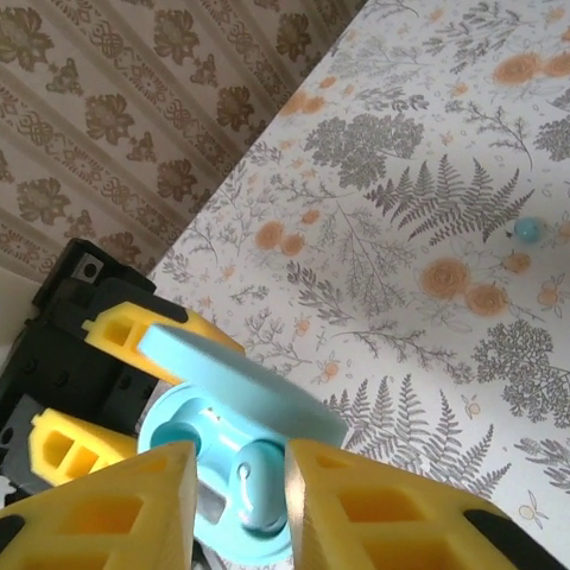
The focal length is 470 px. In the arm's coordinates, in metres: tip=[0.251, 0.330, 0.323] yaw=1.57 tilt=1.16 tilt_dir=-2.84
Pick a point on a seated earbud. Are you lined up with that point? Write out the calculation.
Seated earbud: at (259, 480)
Spot straight below the gripper: (504, 561)
Offset right in the picture ≈ -0.012 m
Offset up in the picture ≈ 0.003 m
Picture right, in the arm's axes = (cos(yaw), sin(yaw)) = (cos(1.57), sin(1.57)) = (0.001, 1.000)
Picture up, in the arm's axes = (-sin(yaw), cos(yaw)) = (-1.000, 0.001)
Move = offset right × picture right + offset up × picture up = -0.012 × (0.001, 1.000) + 0.003 × (-1.000, 0.001) = (-0.003, -0.012) m
New position = tip + move = (0.251, 0.330) + (-0.003, -0.012) = (0.248, 0.318) m
Distance to move = √((-0.003)² + (-0.012)²) = 0.012 m
Lined up (within 0.02 m)? 0.012 < 0.02, so yes
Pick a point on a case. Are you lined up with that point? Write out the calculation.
Case: at (207, 441)
Spot straight below the gripper: (504, 561)
Offset right in the picture ≈ -0.031 m
Offset up in the picture ≈ 0.017 m
Picture right, in the arm's axes = (cos(yaw), sin(yaw)) = (cos(1.57), sin(1.57)) = (0.001, 1.000)
Picture up, in the arm's axes = (-sin(yaw), cos(yaw)) = (-1.000, 0.001)
Move = offset right × picture right + offset up × picture up = -0.031 × (0.001, 1.000) + 0.017 × (-1.000, 0.001) = (-0.017, -0.031) m
New position = tip + move = (0.251, 0.330) + (-0.017, -0.031) = (0.234, 0.299) m
Distance to move = √((-0.017)² + (-0.031)²) = 0.035 m
Lined up (within 0.02 m)? 0.035 ≥ 0.02, so no
